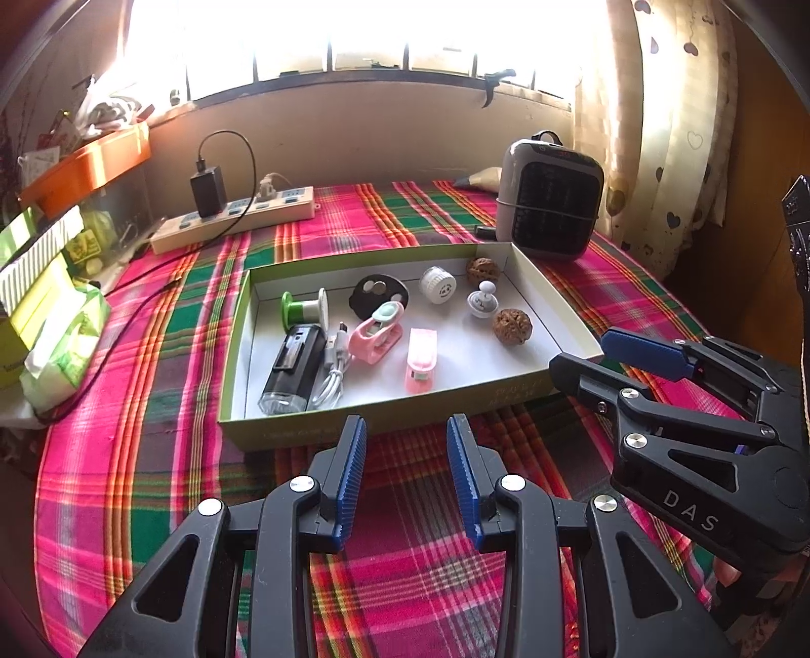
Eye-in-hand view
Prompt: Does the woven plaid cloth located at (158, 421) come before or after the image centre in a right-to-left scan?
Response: After.

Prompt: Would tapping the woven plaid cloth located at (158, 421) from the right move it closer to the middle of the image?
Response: No.

